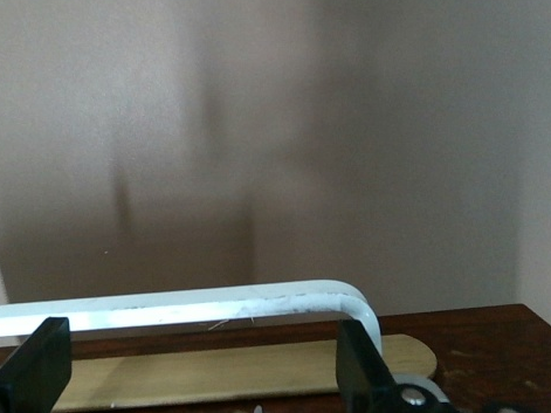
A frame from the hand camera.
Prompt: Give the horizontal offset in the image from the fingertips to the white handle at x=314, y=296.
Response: Centering the tool tip on the white handle at x=314, y=296 calls for a sideways translation of 4.0 cm right.

